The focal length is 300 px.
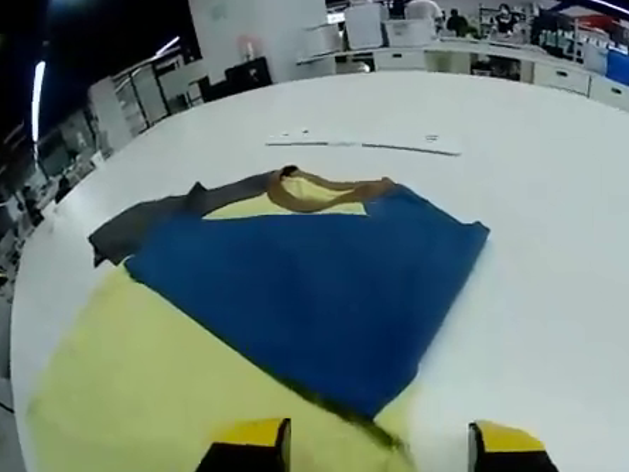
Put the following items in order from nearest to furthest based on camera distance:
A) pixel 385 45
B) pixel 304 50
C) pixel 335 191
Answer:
pixel 335 191
pixel 385 45
pixel 304 50

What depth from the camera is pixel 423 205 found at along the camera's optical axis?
0.233m

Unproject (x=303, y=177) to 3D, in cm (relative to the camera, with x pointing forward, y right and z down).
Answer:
(31.7, -1.3, -6.3)

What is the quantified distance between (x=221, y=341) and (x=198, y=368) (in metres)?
0.024

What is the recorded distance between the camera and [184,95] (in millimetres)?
4875

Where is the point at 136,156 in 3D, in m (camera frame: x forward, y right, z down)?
(0.885, -0.629, -0.296)

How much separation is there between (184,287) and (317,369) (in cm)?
14.1

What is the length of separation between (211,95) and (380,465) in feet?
10.081

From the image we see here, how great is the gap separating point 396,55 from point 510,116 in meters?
1.823

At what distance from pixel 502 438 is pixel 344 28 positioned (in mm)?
2526

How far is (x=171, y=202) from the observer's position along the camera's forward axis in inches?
15.22

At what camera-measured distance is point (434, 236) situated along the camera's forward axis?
0.648 ft

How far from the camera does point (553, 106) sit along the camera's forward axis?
42.0cm

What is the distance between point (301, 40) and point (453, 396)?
2.754 metres

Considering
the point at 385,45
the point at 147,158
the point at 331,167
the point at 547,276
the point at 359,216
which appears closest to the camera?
the point at 547,276

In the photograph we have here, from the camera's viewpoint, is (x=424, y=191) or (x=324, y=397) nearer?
(x=324, y=397)

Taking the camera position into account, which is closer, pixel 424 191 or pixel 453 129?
pixel 424 191

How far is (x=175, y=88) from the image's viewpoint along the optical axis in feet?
15.625

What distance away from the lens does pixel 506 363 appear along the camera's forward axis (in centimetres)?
11.9

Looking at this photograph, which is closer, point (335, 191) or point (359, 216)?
point (359, 216)

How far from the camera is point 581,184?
0.710 feet

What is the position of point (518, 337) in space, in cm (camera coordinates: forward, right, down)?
(12.8, 11.0, 5.3)

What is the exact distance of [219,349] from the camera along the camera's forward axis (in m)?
0.175
